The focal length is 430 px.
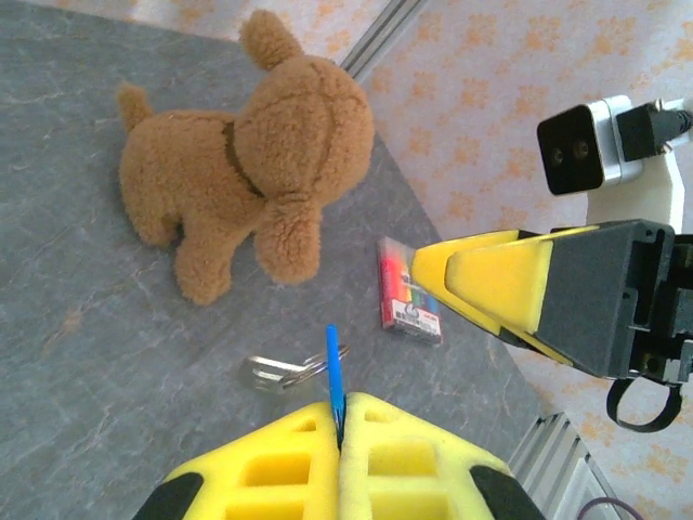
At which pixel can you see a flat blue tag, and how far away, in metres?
(334, 374), 0.094 metres

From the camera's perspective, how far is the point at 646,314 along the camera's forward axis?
166 mm

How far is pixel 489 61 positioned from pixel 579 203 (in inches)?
10.35

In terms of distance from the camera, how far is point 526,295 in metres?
0.154

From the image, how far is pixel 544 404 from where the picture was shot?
72.8 centimetres

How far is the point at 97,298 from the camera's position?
34.3cm

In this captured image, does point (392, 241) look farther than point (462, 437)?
Yes

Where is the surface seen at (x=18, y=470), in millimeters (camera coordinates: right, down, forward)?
(-204, 133, 267)

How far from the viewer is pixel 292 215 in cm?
31.9

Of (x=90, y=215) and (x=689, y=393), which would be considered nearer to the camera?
(x=90, y=215)

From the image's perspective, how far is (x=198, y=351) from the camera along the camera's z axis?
1.230 feet

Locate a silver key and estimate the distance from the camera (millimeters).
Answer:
[276, 372], 414 millimeters

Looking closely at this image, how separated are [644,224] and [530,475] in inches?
19.92

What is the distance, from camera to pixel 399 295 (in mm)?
558

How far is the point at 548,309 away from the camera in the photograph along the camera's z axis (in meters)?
0.154

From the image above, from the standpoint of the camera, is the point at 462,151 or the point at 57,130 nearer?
the point at 57,130

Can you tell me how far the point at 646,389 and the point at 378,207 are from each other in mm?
480

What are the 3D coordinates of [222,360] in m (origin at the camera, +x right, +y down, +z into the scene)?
(-0.107, 0.090, 0.385)

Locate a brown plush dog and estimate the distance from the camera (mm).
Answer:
(244, 163), 328 mm

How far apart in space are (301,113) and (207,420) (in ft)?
0.840
